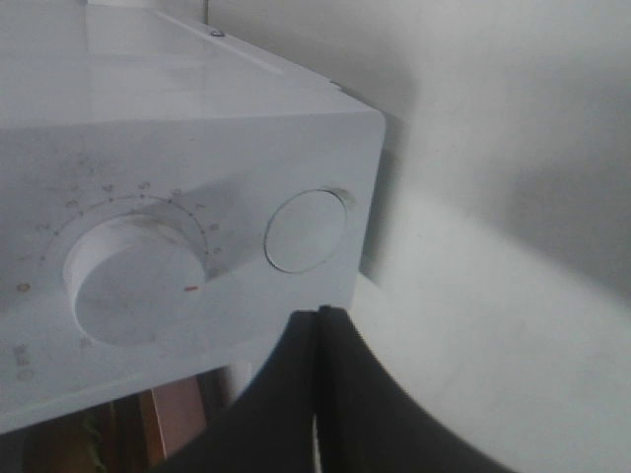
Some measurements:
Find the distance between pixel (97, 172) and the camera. The camera is 133 millimetres from pixel (97, 172).
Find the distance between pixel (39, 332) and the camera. The camera is 147 millimetres from pixel (39, 332).
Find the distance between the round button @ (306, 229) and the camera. The camera is 179 millimetres from the round button @ (306, 229).
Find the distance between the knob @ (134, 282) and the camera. The camera is 136 millimetres from the knob @ (134, 282).
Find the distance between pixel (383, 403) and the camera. The camera is 77 millimetres from pixel (383, 403).
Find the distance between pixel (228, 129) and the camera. The camera is 147 millimetres from pixel (228, 129).
